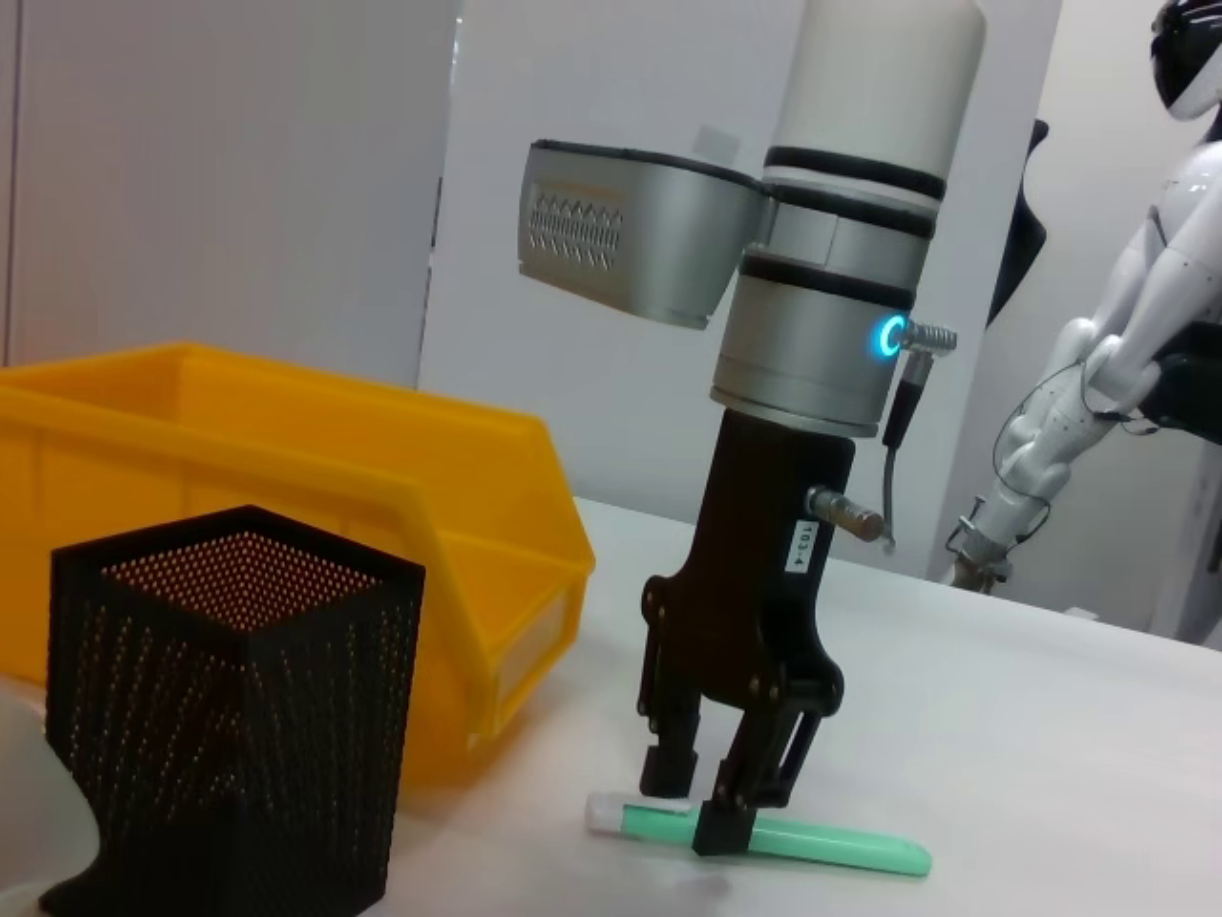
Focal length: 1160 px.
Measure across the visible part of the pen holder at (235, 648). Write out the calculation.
Actual size ≈ 9.6 cm
Opposite edges: (49, 710), (405, 717)
Apparent size = √((405 − 49)² + (717 − 710)²) = 356 px
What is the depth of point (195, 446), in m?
0.40
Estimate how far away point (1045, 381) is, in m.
2.01
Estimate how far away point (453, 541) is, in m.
0.52
